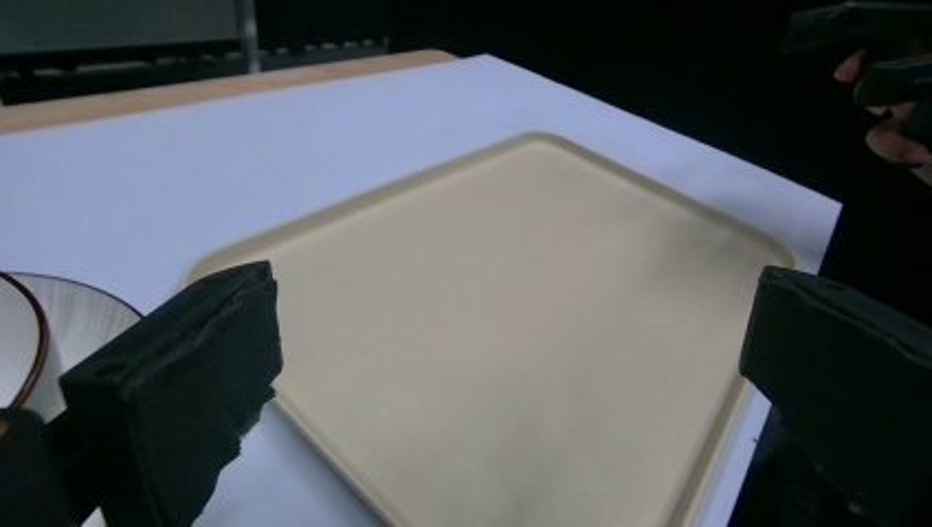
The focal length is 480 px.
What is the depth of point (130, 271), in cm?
26.0
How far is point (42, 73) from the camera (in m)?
1.66
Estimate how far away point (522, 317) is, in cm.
28.5
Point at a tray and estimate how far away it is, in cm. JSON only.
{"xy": [515, 299], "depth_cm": 29.5}
